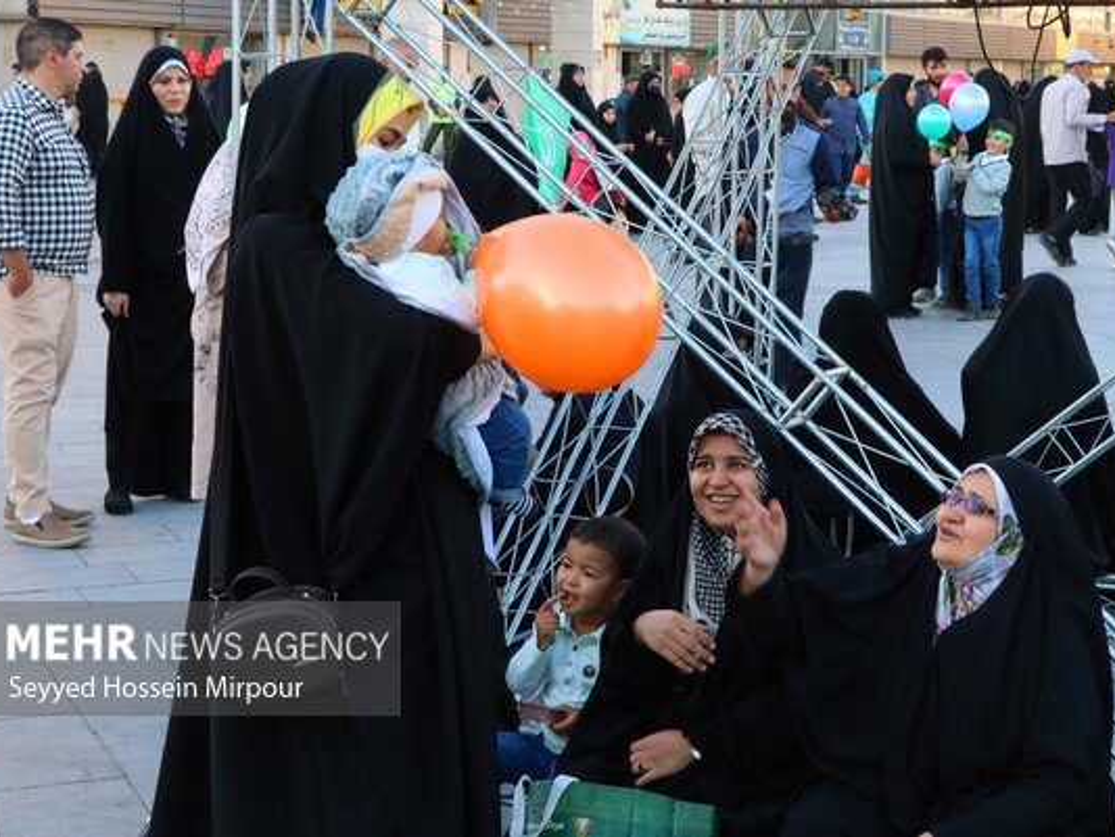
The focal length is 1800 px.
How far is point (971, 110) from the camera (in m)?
12.73
